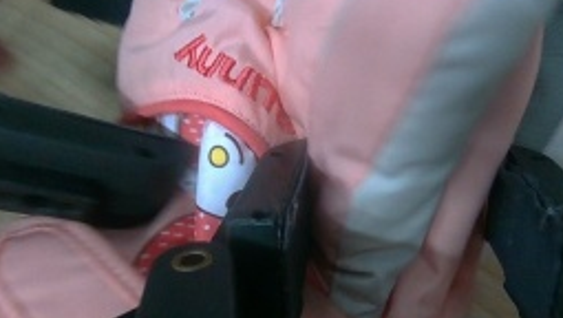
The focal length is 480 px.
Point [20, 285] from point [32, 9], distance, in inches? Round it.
Approx. 7 in
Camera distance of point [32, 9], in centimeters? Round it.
Approx. 23 cm
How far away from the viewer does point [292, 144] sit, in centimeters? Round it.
Approx. 9 cm
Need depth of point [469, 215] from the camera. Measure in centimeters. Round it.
Approx. 8 cm
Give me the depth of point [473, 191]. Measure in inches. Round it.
Approx. 3 in
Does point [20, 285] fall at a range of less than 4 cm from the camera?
No
